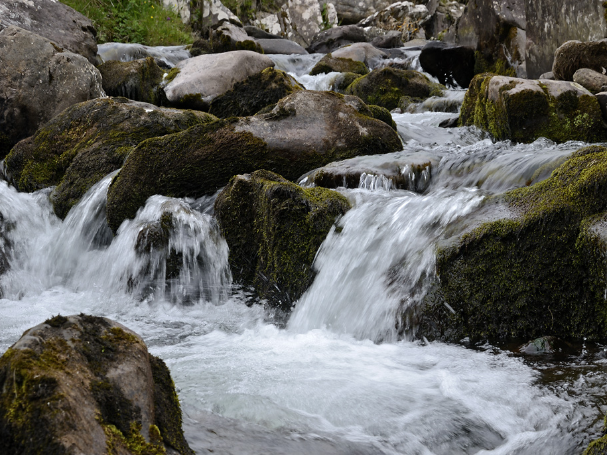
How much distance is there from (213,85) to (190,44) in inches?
368

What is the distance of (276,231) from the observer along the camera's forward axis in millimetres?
4579

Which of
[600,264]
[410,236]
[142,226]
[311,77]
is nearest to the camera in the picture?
[600,264]

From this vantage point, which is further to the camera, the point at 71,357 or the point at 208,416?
the point at 208,416

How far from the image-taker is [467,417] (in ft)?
8.18

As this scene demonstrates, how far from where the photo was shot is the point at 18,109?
27.3 feet

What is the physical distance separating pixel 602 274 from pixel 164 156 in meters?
4.29

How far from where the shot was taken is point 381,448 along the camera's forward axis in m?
2.28

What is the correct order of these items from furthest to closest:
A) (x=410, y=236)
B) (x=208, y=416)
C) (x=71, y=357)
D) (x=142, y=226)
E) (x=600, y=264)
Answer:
1. (x=142, y=226)
2. (x=410, y=236)
3. (x=600, y=264)
4. (x=208, y=416)
5. (x=71, y=357)

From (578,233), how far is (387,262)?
126 cm

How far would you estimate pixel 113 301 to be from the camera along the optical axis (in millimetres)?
5052

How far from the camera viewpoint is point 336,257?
4335 mm

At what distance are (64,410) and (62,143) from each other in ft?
21.9

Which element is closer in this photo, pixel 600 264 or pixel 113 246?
pixel 600 264

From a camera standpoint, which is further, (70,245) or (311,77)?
(311,77)

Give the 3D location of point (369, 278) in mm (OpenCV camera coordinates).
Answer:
(470, 360, 4014)

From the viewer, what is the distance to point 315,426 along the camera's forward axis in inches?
97.3

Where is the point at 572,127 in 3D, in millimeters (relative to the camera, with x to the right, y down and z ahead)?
(3229, -1205, 6783)

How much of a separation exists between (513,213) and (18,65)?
7.59m

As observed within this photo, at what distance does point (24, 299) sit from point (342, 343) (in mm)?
3337

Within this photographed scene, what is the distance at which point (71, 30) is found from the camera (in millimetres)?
10794

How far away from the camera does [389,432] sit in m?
2.41

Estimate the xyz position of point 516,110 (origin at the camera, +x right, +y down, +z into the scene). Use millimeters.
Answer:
(2647, -1455, 7035)
